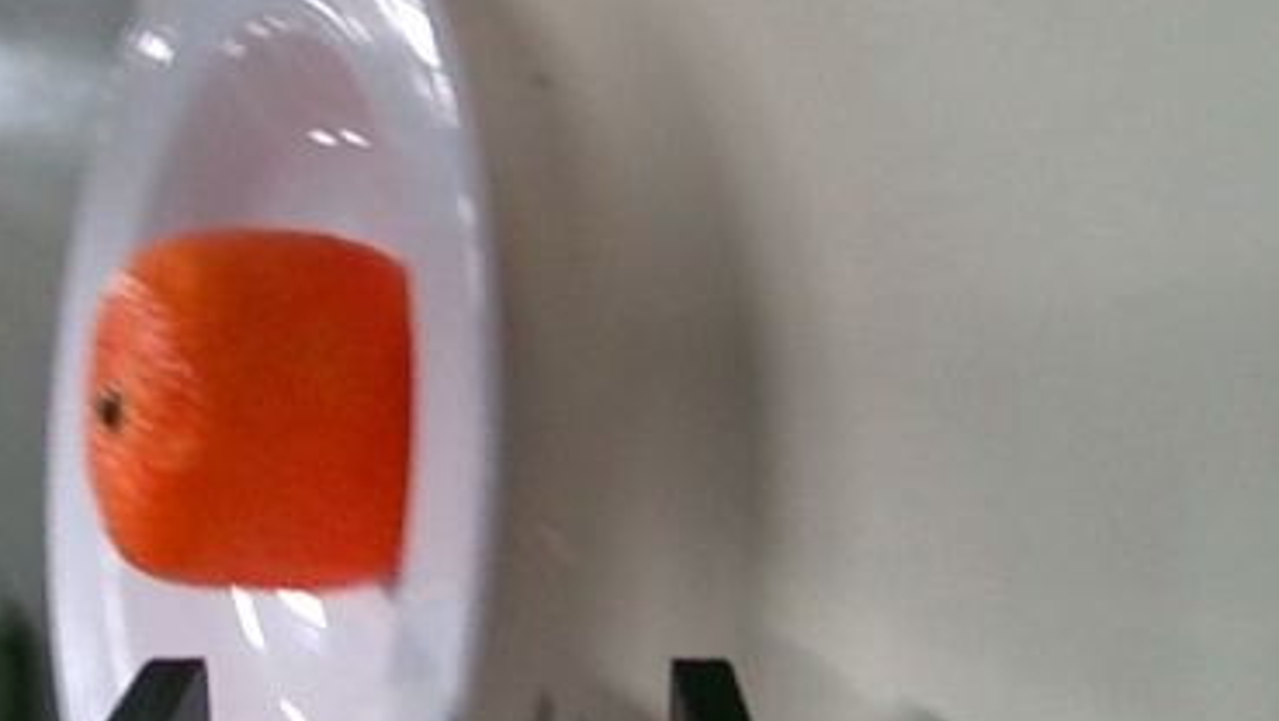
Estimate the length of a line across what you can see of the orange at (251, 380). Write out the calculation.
Physical size: about 6.2 cm
Opposite edges: (243, 591), (258, 231)
Size in the image = sqrt((258 - 243)^2 + (591 - 231)^2) = 360 px
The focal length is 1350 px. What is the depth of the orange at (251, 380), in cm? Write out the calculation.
Distance = focal length * physical size / size in the image = 1350 * 6.2 / 360 = 23.2 cm
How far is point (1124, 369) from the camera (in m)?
0.138
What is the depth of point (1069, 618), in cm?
13.9
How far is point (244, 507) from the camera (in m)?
0.218
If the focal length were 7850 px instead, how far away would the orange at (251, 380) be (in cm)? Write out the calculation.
Distance = focal length * physical size / size in the image = 7850 * 6.2 / 360 = 135.2 cm
